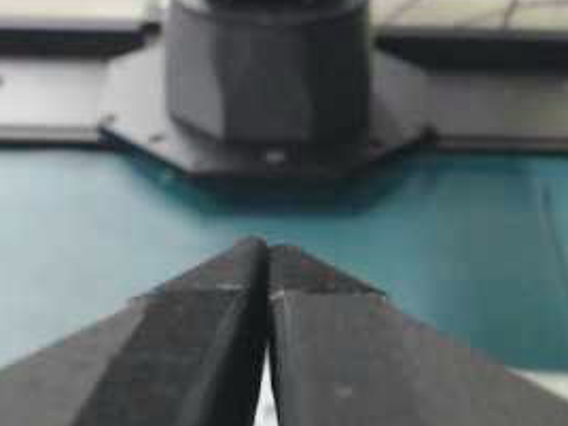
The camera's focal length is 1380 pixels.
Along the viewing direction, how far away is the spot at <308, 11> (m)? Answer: 0.742
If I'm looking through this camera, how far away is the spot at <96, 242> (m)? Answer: 0.699
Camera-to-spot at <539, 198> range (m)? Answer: 0.759
